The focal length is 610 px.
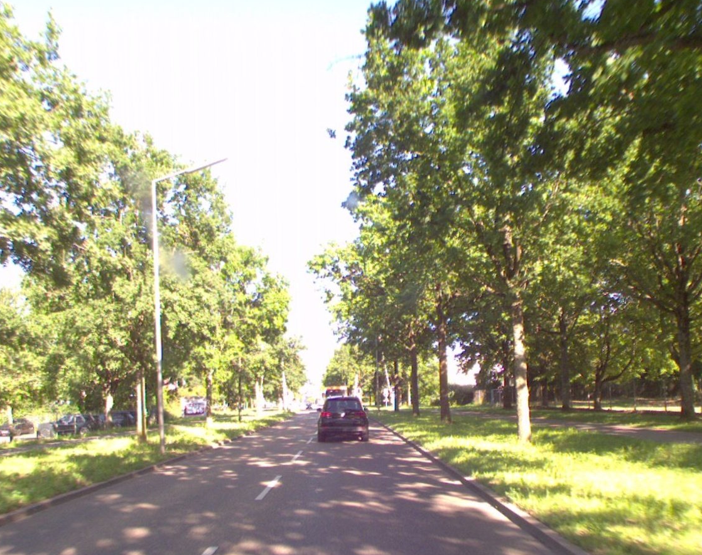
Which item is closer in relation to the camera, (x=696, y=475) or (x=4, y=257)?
(x=696, y=475)

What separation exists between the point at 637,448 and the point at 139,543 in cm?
1125

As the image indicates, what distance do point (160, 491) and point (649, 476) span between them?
846 centimetres

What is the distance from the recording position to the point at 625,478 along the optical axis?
31.5ft

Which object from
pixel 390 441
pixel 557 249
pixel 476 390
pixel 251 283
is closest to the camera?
pixel 557 249

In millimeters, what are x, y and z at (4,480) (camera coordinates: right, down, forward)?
(-6684, 3832, 11157)

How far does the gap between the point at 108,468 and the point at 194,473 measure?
2036 mm

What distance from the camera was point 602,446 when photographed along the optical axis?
1415 centimetres

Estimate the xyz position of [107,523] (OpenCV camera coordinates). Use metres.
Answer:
(-3.26, 3.22, 7.65)

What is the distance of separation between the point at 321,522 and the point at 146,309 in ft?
45.6

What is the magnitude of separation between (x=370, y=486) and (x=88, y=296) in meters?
16.1

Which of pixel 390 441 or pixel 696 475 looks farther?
pixel 390 441

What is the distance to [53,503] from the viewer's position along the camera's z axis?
9.60 metres

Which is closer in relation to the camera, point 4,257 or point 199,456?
point 4,257

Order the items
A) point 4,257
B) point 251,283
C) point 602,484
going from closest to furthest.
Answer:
1. point 602,484
2. point 4,257
3. point 251,283

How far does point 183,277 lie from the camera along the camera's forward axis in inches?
893

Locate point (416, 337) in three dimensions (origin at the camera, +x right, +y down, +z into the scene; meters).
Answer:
(4.46, 4.13, 41.85)

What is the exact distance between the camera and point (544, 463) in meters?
10.9

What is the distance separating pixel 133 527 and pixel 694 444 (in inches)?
452

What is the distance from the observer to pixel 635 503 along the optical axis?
657cm

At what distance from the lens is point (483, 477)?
32.4ft

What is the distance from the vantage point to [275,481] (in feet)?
35.7

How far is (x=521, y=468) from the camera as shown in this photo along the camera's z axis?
10154 millimetres
